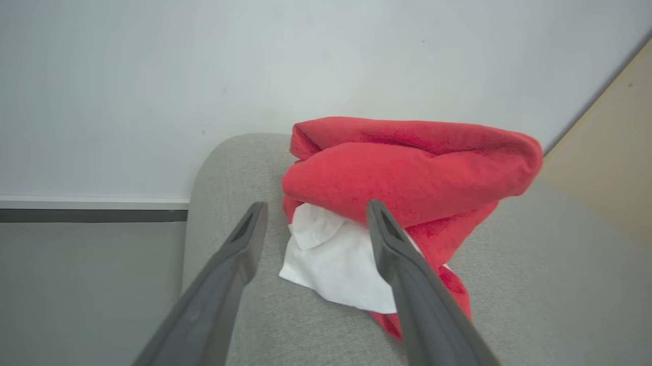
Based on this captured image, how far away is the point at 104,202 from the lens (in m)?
0.50

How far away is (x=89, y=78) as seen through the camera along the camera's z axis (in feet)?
1.22

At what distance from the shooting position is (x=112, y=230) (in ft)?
1.54

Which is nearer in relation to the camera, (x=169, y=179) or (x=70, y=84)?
(x=70, y=84)

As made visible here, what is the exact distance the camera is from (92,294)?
38.7 centimetres

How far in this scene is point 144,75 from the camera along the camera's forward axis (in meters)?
0.39

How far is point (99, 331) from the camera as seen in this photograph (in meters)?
0.36

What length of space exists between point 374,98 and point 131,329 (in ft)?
1.99

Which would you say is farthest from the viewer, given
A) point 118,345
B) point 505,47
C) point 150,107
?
point 505,47

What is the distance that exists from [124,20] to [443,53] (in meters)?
0.55

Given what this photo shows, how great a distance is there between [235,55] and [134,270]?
0.41m

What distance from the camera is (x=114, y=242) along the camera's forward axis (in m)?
0.46

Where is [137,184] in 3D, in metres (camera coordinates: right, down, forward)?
(-0.394, -0.037, 0.512)

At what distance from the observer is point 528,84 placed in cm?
58.6

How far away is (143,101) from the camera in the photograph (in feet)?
1.37

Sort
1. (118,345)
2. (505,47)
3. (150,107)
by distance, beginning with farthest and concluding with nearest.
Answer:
(505,47)
(150,107)
(118,345)

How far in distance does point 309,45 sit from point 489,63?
397 millimetres

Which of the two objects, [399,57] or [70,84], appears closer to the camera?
[70,84]

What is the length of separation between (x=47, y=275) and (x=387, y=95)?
2.280 ft

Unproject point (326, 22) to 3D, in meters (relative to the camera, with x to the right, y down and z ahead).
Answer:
(0.000, -0.303, 0.415)

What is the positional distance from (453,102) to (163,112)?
23.96 inches

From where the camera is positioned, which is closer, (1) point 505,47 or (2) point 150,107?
(2) point 150,107

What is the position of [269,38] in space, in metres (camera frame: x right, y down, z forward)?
(-0.094, -0.271, 0.408)
